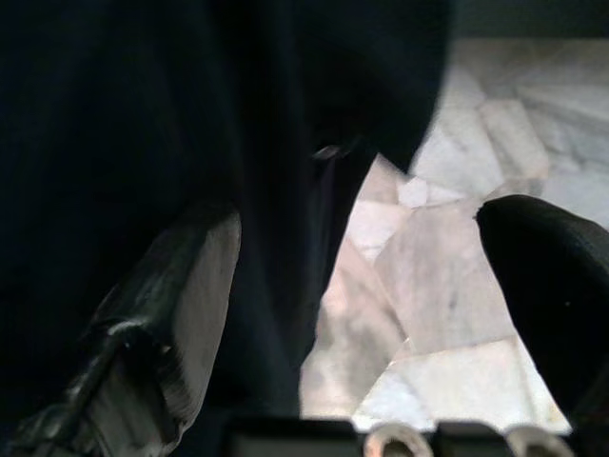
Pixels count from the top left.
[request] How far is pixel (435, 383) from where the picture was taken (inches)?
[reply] 27.8 inches
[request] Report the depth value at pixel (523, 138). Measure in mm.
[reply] 1063 millimeters
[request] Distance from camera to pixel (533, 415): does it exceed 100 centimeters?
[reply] no
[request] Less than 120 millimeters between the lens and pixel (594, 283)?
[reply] yes
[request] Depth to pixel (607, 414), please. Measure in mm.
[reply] 61 millimeters
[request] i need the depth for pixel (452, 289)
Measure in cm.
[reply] 81.6 centimeters
